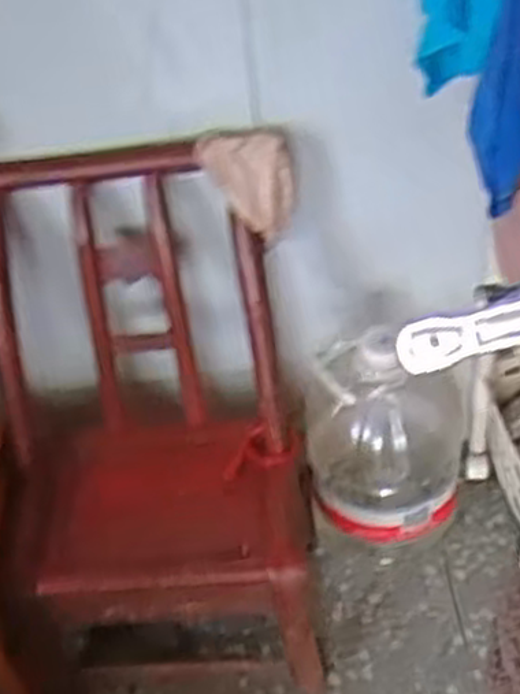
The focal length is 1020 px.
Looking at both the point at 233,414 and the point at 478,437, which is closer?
the point at 233,414

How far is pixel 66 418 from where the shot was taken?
133.2cm

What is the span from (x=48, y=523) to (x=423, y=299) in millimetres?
608

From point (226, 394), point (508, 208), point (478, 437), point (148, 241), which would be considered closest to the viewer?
point (508, 208)

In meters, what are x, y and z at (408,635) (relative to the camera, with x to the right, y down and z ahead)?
(0.217, 0.423, 1.456)

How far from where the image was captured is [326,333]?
1.461 metres

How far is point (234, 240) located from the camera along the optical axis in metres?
1.221

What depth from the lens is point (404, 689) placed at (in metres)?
1.397

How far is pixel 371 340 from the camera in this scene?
51.94 inches

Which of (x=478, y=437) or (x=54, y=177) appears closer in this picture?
(x=54, y=177)

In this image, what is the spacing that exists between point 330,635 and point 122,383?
18.90 inches

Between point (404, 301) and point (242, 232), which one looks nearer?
point (242, 232)

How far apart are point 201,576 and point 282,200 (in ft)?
1.500

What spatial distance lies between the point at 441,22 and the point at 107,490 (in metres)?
0.652

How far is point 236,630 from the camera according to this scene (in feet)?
4.884

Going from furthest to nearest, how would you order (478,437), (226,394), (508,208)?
1. (478,437)
2. (226,394)
3. (508,208)

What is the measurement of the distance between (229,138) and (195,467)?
1.319 feet

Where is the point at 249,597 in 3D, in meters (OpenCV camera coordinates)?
(-0.014, 0.318, 1.281)

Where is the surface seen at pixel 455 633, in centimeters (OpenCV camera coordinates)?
(28.6, 42.0, 145.7)

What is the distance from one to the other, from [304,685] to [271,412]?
40.4 cm

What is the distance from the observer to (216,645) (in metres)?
1.507

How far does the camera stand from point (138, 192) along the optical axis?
1.257 metres

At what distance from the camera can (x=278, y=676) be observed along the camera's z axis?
4.614 ft
